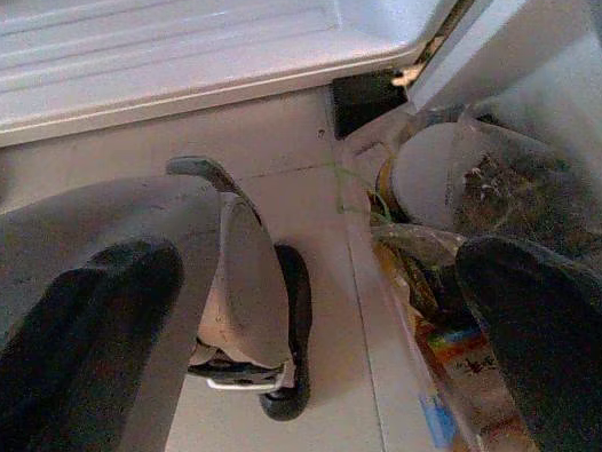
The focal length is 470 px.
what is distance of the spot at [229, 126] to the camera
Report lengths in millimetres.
~536 millimetres
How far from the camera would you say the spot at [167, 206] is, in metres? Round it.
~0.17 metres
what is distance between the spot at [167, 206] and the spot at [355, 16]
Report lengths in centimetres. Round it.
~32 centimetres
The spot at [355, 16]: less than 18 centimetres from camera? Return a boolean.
false
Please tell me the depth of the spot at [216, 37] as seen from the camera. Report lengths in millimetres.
~424 millimetres
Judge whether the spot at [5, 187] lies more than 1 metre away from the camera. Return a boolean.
false
